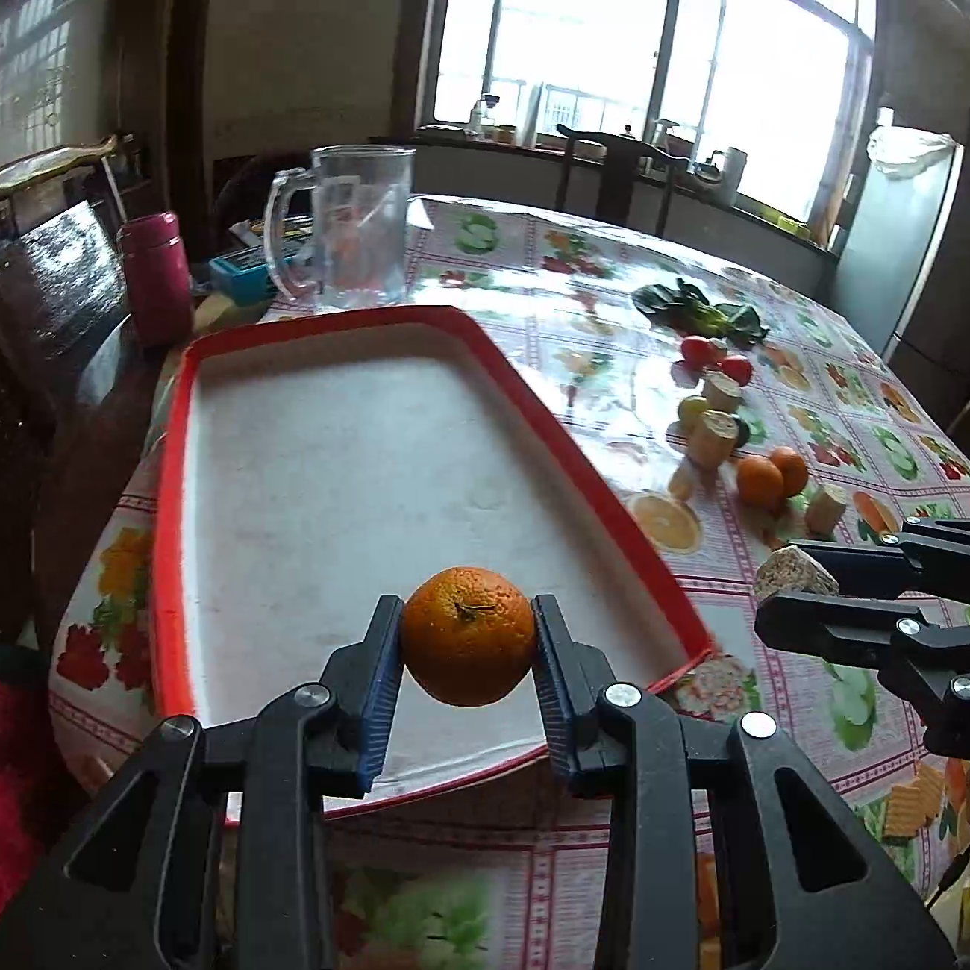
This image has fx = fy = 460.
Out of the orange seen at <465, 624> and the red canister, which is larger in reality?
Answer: red canister
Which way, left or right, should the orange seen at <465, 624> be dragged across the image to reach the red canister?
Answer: left
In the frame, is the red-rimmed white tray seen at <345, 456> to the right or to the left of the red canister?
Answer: right
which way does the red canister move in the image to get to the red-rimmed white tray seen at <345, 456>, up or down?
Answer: down
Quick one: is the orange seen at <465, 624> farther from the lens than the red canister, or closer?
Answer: closer
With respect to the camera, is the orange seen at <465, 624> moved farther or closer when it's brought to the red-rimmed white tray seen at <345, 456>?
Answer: farther
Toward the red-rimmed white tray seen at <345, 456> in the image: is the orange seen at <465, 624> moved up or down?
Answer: up
